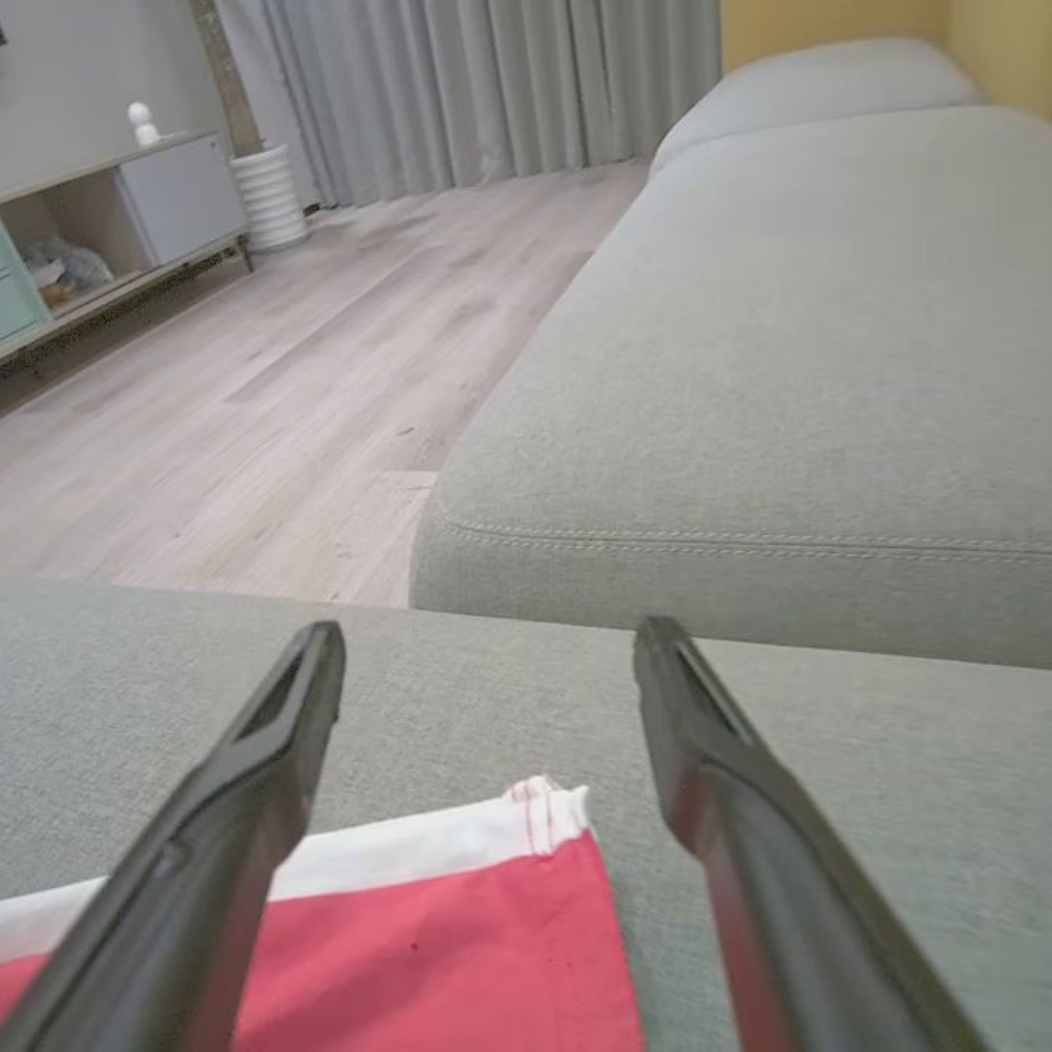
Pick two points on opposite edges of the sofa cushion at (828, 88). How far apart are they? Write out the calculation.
Physical span: about 54.1 cm
Edge pixels: (679, 121), (951, 62)
Span in the image = sqrt((951 - 679)^2 + (121 - 62)^2) = 278 px
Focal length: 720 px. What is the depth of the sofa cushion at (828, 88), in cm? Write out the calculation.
Depth = focal length * physical span / span in the image = 720 * 54.1 / 278 = 140.1 cm
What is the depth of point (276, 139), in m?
3.343
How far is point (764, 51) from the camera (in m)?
2.182
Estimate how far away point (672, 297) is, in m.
0.578
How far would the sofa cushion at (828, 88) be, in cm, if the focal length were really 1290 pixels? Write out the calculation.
Depth = focal length * physical span / span in the image = 1290 * 54.1 / 278 = 251.0 cm
